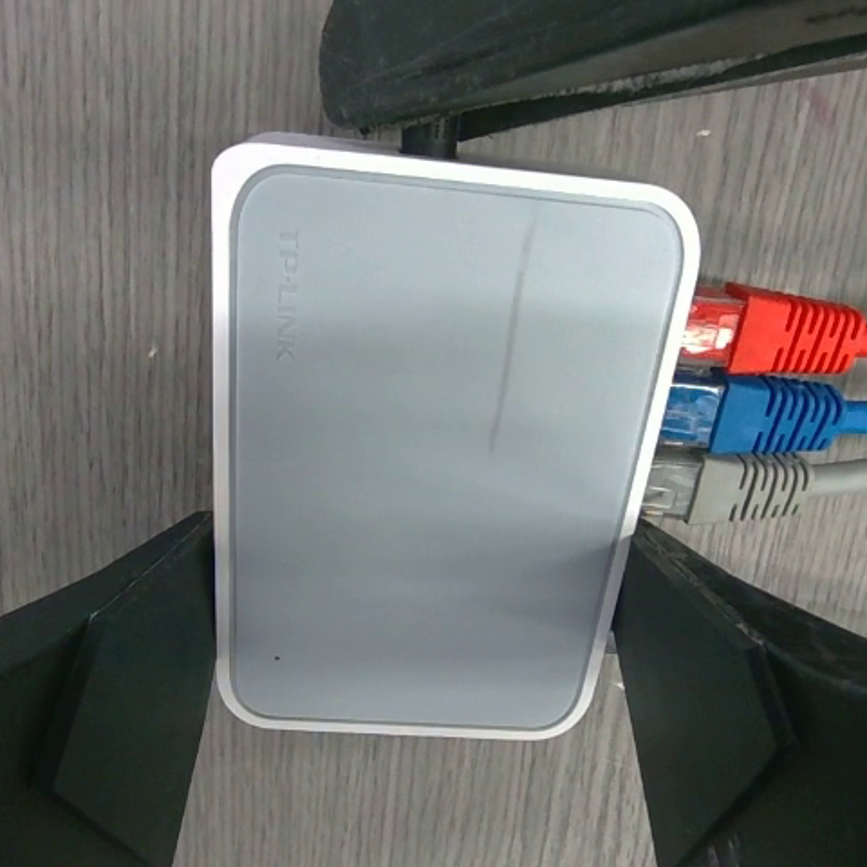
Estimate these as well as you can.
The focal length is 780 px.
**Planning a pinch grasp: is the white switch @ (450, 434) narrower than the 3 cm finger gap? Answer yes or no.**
No

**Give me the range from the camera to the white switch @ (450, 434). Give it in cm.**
About 12.2 cm

